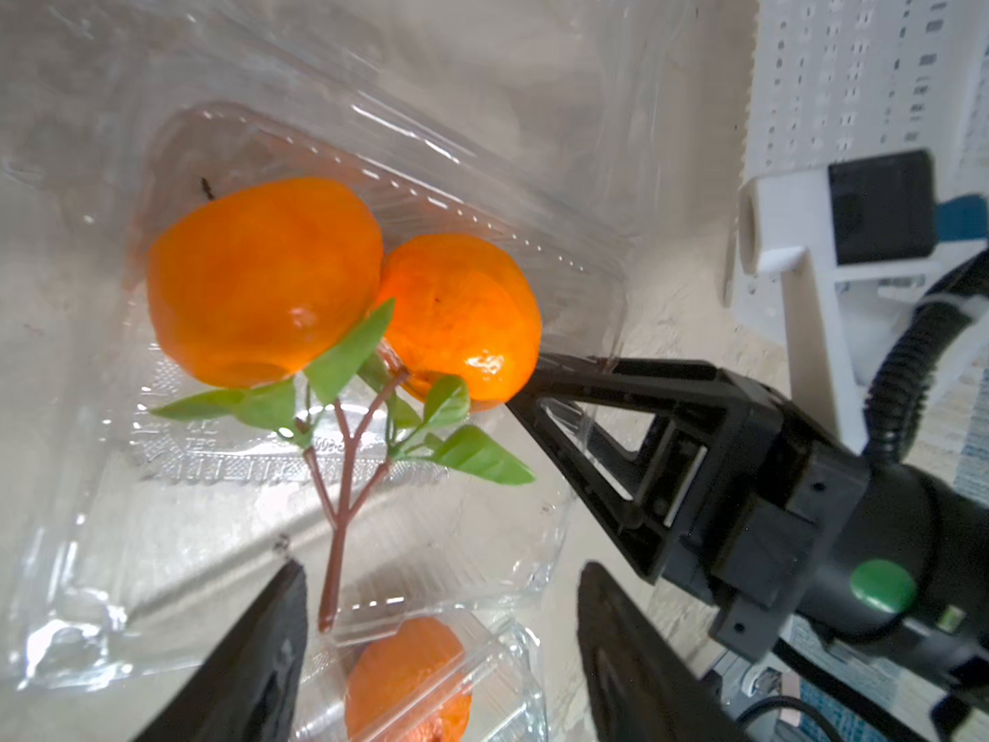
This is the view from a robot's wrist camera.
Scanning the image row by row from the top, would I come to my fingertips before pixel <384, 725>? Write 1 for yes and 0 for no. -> 1
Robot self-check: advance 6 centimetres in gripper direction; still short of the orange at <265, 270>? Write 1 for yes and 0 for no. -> 0
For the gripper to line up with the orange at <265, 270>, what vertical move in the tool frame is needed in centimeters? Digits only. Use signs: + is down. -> -5.3
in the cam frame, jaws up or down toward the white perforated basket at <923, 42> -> up
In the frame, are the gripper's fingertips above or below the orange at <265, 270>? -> below
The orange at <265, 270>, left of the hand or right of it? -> left
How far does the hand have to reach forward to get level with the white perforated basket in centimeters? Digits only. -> 17.1
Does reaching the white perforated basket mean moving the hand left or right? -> right
